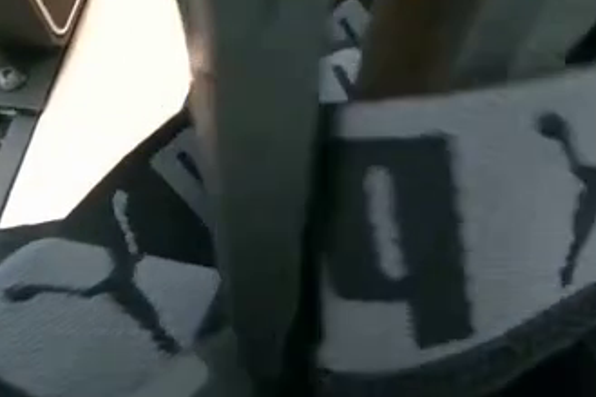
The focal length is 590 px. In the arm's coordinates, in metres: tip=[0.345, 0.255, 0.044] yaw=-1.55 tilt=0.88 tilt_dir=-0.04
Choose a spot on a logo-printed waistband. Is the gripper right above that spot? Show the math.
Logo-printed waistband: at (544, 220)
Where the gripper would land: (423, 304)
Error right in the image ~ 0.006 m
Error up in the image ~ -0.007 m (measured in the arm's xy plane; from this camera angle, the point appears above the landing spot)
Image right, in the arm's axes = (cos(yaw), sin(yaw)) = (cos(-1.55), sin(-1.55)) = (0.021, -1.000)
Image up, in the arm's axes = (-sin(yaw), cos(yaw)) = (1.000, 0.021)
Move = error right * image right + error up * image up = 0.006 * (0.021, -1.000) + (-0.007) * (1.000, 0.021) = (-0.007, -0.006) m
Goal = tip + move = (0.345, 0.255) + (-0.007, -0.006) = (0.338, 0.249) m
Distance to move = sqrt((-0.007)**2 + (-0.006)**2) = 0.009 m
Lined up (within 0.02 m)? 0.009 < 0.02, so yes
